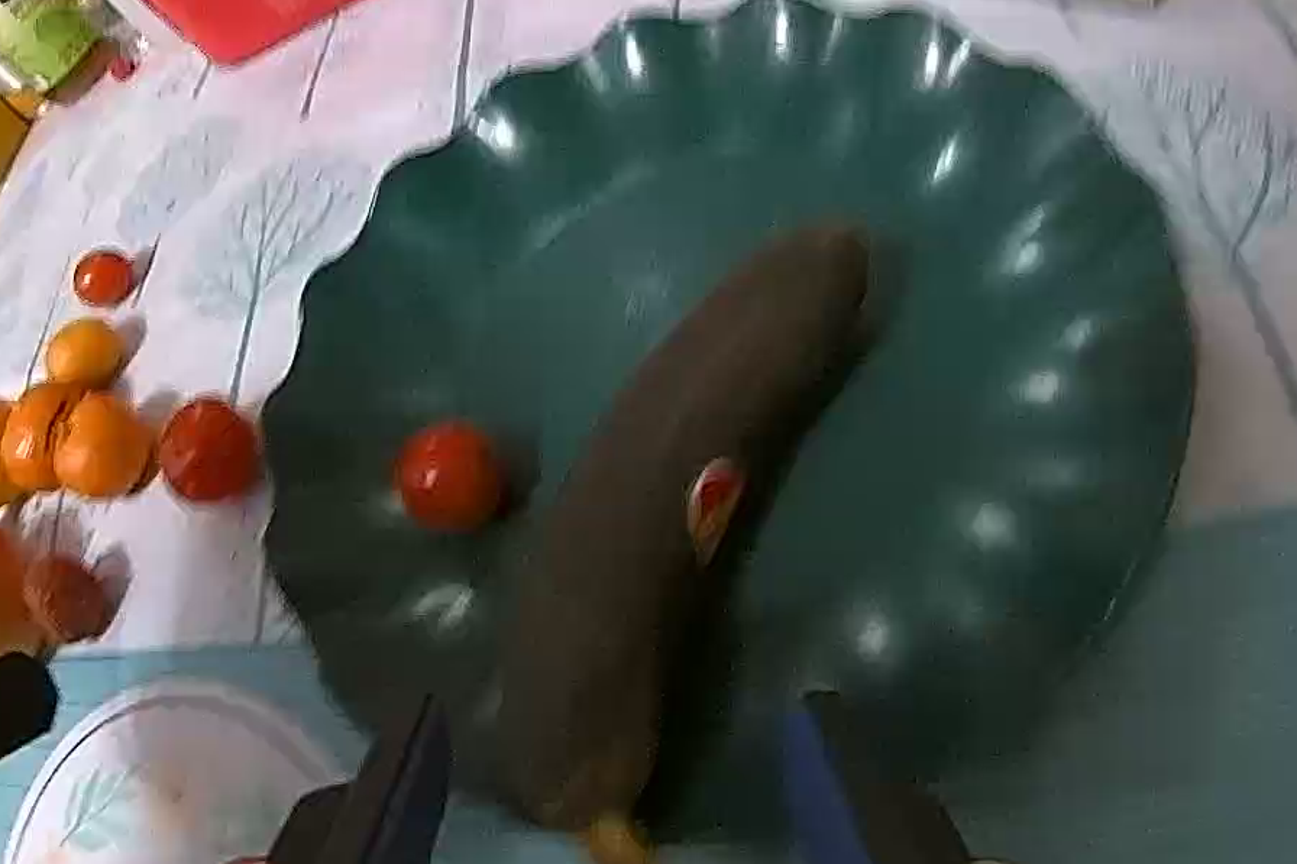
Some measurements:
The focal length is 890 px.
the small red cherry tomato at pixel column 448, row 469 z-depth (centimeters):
21
